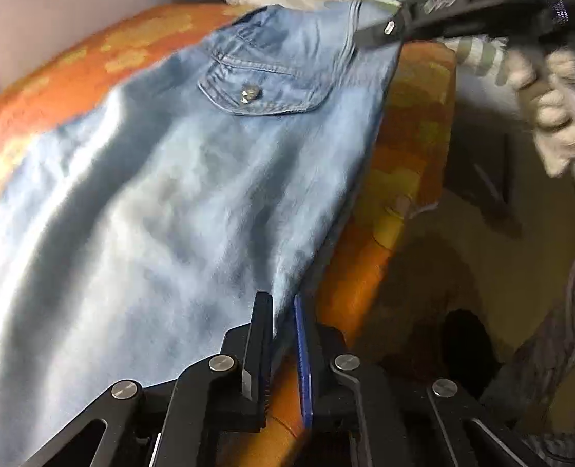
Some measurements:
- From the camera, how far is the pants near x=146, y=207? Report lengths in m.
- 0.162 meters or so.
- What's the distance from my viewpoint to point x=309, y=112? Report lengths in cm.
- Close to 20.3 centimeters.
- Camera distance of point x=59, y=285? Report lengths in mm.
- Its depth is about 136 millimeters.
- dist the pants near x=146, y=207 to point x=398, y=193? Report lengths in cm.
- It comes to 15.2 centimeters.
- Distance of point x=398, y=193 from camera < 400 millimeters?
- yes
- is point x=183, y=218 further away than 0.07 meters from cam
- yes
